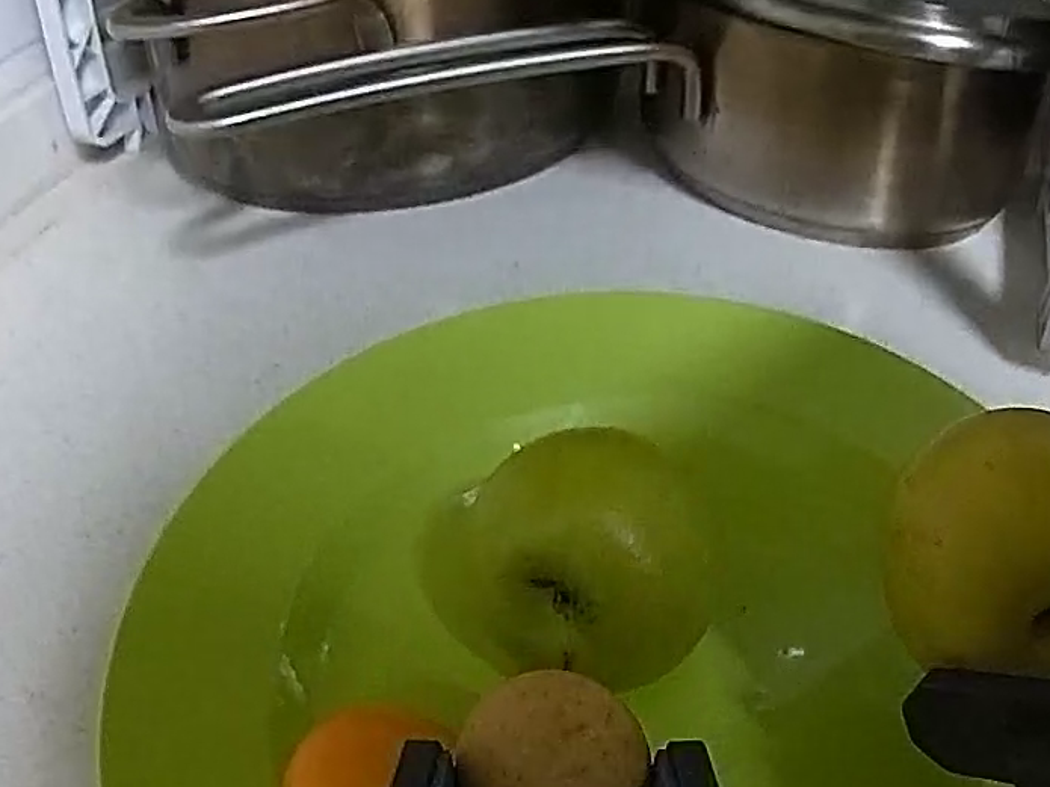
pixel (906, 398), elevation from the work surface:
1.9 centimetres
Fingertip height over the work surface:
4.7 centimetres
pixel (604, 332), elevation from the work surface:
1.8 centimetres
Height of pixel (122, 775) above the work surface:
2.0 centimetres
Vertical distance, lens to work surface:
17.0 centimetres
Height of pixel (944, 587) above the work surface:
6.4 centimetres
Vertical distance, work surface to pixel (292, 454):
1.8 centimetres
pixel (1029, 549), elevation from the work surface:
7.4 centimetres
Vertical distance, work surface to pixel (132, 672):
2.0 centimetres
